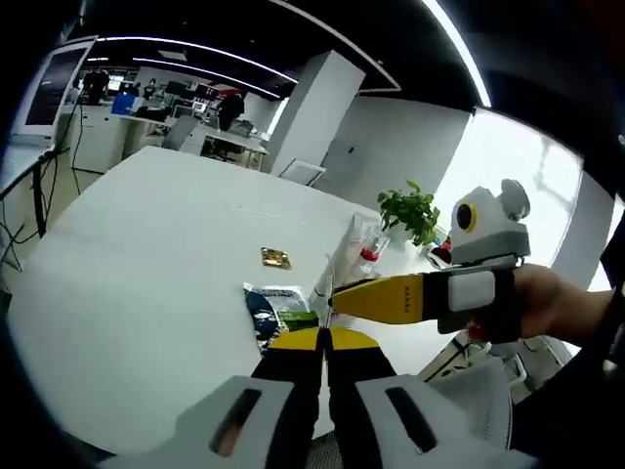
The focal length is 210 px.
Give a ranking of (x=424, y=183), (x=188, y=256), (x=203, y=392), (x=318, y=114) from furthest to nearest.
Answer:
(x=318, y=114), (x=424, y=183), (x=188, y=256), (x=203, y=392)

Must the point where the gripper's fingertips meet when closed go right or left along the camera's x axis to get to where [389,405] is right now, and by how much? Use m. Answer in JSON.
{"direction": "right", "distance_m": 0.024}

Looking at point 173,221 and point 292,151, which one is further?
point 292,151

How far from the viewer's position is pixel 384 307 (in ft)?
0.33

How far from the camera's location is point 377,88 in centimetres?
304.2

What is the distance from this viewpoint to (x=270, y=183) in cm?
102.4

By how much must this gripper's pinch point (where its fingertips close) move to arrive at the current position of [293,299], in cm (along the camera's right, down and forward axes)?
(-4.0, 6.6, 23.0)

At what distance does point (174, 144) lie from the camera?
4.849 feet

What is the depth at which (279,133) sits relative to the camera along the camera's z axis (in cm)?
280.8

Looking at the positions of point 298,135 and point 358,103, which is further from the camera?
point 358,103

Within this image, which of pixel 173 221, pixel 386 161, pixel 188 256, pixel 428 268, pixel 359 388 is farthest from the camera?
pixel 386 161

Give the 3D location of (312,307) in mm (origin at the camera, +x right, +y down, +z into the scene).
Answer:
(-8, 131, 355)

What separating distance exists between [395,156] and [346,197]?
1.08 meters

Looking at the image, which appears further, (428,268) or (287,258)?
(428,268)

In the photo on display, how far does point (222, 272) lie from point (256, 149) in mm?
2365

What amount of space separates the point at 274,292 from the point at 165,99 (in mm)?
6018

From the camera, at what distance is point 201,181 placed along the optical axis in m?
0.65

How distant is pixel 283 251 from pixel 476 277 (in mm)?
441

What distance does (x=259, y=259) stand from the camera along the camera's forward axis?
16.63 inches

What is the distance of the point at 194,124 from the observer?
1542 millimetres

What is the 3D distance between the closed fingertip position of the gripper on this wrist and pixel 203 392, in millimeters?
170

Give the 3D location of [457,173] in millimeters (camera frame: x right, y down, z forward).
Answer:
(1779, -770, 2100)

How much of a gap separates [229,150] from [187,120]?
1.59 metres

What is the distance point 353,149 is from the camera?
345.6 cm

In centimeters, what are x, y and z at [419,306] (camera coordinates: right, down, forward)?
(5.3, 3.8, 9.4)

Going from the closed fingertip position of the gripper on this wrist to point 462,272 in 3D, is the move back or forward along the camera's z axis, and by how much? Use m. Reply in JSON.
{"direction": "back", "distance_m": 0.026}

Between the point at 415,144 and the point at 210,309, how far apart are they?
123.61 inches
